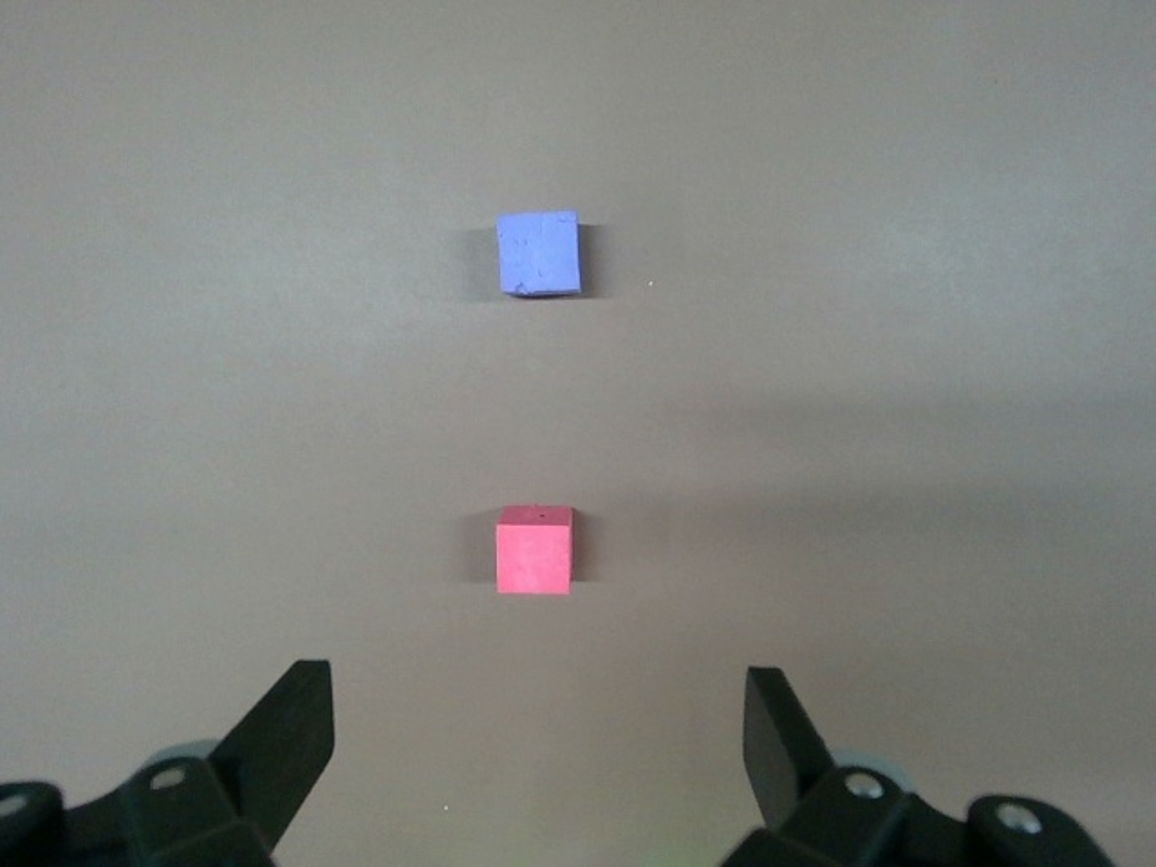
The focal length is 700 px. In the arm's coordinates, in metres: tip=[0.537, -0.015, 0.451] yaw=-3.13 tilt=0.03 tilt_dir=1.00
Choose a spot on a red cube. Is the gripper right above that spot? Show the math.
Red cube: pixel (537, 551)
Where the gripper would land: (581, 452)
Error right in the picture ≈ -0.037 m
Error up in the picture ≈ -0.074 m
Picture right, in the arm's axes = (cos(yaw), sin(yaw)) = (cos(-3.13), sin(-3.13)) = (-1.000, -0.012)
Picture up, in the arm's axes = (-sin(yaw), cos(yaw)) = (0.012, -1.000)
Move = error right × picture right + error up × picture up = -0.037 × (-1.000, -0.012) + (-0.074) × (0.012, -1.000) = (0.036, 0.074) m
New position = tip + move = (0.537, -0.015) + (0.036, 0.074) = (0.573, 0.059) m
Distance to move = √(0.036² + 0.074²) = 0.082 m
Lined up (within 0.02 m)? 0.082 ≥ 0.02, so no
